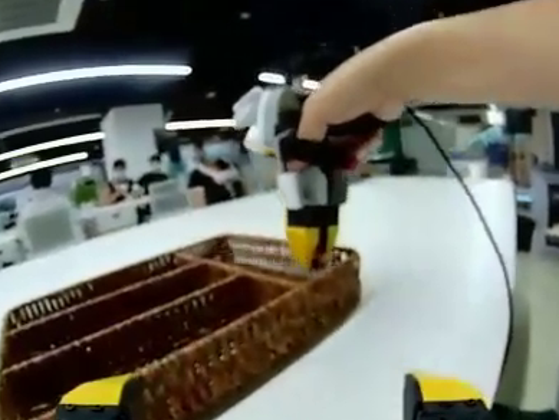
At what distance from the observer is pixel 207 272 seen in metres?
0.342

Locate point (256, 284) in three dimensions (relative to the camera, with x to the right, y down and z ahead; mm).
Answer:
(-22, 71, 285)

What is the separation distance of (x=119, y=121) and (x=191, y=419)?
4225 millimetres

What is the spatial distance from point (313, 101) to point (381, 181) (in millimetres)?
1376

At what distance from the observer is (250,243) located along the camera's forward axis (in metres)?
0.431

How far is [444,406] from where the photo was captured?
7.4 cm

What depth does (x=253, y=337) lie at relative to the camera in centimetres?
19.7

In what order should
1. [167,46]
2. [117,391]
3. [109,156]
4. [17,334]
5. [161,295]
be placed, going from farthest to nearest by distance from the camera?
1. [109,156]
2. [167,46]
3. [161,295]
4. [17,334]
5. [117,391]

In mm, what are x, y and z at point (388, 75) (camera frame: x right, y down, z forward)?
(95, -118, 235)

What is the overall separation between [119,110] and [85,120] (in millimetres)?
633

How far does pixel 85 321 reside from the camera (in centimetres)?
24.7

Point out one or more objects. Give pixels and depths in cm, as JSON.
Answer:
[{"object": "white table", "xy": [372, 330], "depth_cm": 24.7}]

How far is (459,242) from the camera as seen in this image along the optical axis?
1.456 ft

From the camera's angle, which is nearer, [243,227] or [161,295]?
[161,295]

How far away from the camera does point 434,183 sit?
4.267 ft

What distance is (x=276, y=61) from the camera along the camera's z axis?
12.418 feet

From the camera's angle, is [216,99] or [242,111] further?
[216,99]

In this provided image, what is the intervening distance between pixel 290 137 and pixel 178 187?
101.92 inches
